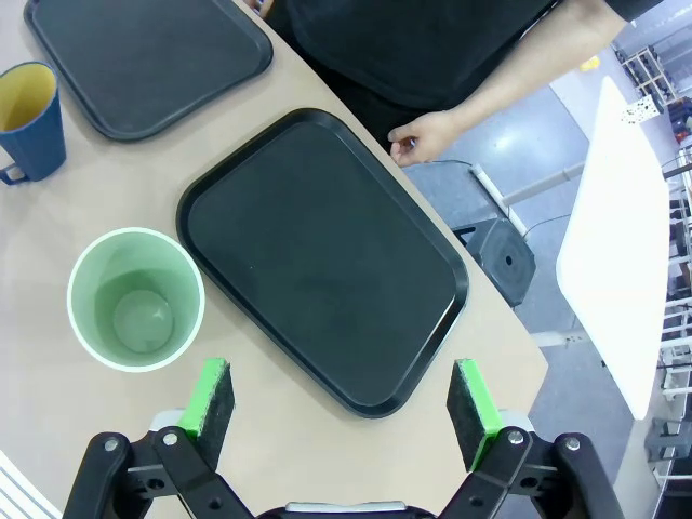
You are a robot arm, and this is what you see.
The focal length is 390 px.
Looking at this photo, what's the depth of the tumbler at 135,297? Answer in cm. No need to be exact. Return JSON.
Answer: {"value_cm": 35}
what is the distance from camera to point 434,169 minus the distance to point 42,261
Answer in cm. No need to be exact. Return JSON.
Answer: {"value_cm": 146}
Does point 481,470 appear deeper in the image than point 82,319? Return JSON.
Answer: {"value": false}
Which object lies further away from the lens, point 41,410 or point 325,440? Return JSON.
Answer: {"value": "point 325,440"}
How far does the tumbler at 135,297 sit from point 325,440? Answer in cm. No need to be exact. Return JSON.
Answer: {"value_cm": 26}
